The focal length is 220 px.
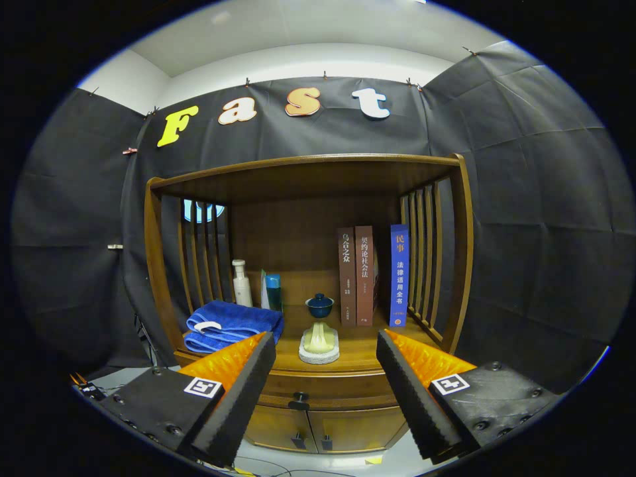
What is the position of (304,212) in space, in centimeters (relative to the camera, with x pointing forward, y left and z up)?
(63.9, 4.0, 8.7)

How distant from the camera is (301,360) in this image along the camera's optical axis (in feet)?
1.106

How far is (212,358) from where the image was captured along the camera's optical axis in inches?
3.63

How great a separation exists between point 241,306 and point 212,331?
11.9 cm

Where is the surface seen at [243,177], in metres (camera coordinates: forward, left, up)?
(0.353, 0.131, 0.122)

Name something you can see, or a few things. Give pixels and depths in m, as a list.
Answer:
- blue lidded cup (320, 305): 0.523 m
- pale soap dish (320, 344): 0.337 m
- wooden cabinet (308, 265): 0.643 m
- folded blue towel (232, 324): 0.377 m
- countertop (362, 354): 0.346 m
- white bottle (242, 284): 0.533 m

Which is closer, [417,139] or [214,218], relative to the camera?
[214,218]

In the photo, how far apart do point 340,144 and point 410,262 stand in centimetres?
80.6

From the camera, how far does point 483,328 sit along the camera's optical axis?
653 millimetres

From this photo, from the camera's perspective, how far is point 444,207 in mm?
852

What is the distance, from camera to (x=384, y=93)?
3.379 feet

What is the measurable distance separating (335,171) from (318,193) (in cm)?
20.4

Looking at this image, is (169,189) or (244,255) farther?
(244,255)

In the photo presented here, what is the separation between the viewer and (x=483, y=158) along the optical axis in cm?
69.9

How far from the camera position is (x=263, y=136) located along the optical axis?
100.7 cm

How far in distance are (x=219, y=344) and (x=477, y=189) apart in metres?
1.096

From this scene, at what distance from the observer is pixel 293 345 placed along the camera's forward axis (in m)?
0.396

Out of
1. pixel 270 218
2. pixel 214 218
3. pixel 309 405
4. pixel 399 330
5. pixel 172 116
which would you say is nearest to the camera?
pixel 309 405
